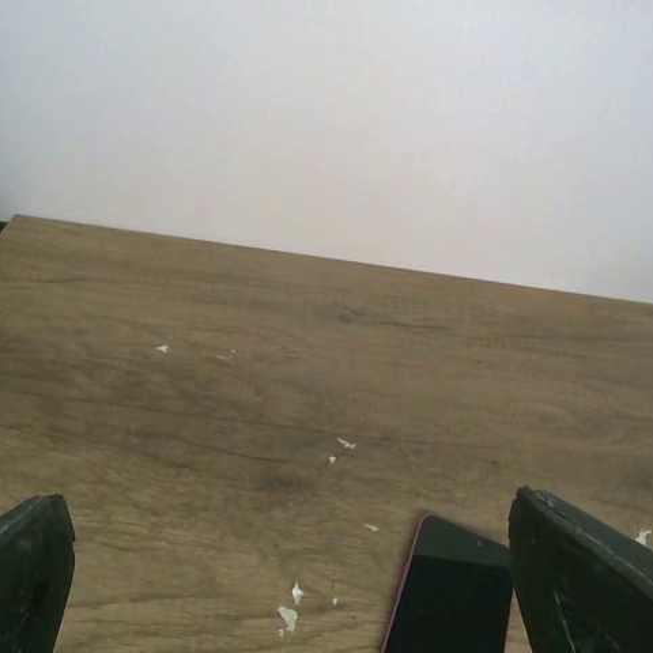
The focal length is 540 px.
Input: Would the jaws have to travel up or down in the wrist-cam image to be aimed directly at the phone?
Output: down
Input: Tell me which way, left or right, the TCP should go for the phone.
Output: right
